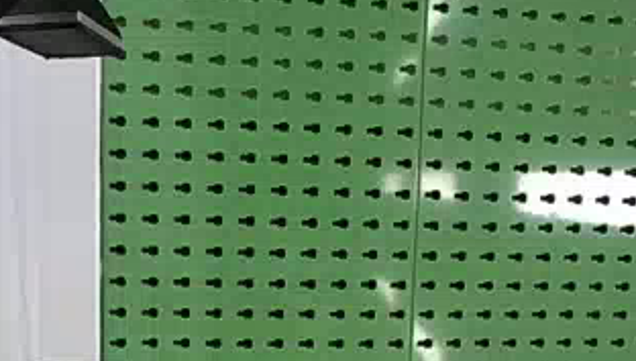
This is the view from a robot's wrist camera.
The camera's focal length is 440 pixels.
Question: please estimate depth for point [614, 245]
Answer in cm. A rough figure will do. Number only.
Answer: 73

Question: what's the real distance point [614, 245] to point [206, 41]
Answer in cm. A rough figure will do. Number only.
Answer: 75

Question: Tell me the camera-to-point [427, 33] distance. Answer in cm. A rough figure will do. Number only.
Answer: 71

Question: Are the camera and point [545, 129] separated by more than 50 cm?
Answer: Yes

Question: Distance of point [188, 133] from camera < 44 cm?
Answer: No

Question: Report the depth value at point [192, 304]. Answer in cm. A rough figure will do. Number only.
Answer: 69

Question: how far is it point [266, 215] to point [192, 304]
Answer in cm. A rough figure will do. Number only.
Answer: 18

